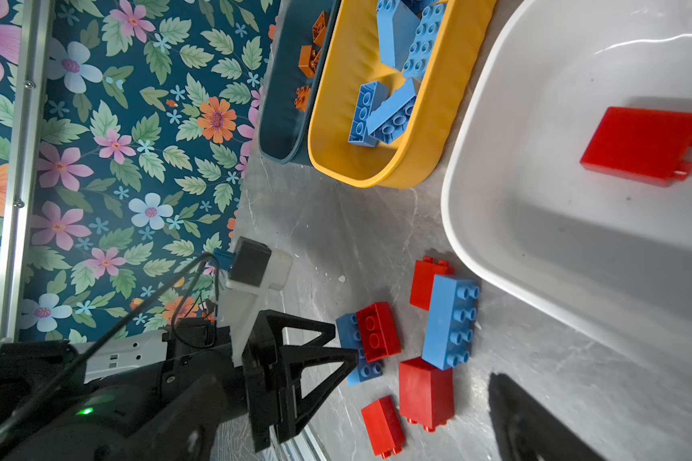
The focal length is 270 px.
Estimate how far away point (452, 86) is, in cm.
22.4
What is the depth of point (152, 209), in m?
0.712
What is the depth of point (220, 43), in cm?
67.3
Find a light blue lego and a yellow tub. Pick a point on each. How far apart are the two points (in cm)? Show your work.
Light blue lego: pixel (454, 292), depth ≈ 20.2 cm
Yellow tub: pixel (397, 165), depth ≈ 22.0 cm
Difference in the image plane ≈ 10.1 cm
Depth difference = 22.0 - 20.2 = 1.8 cm
Straight-line distance = √(difference in the image plane² + depth difference²) = √(10.1² + 1.8²) = 10.3 cm
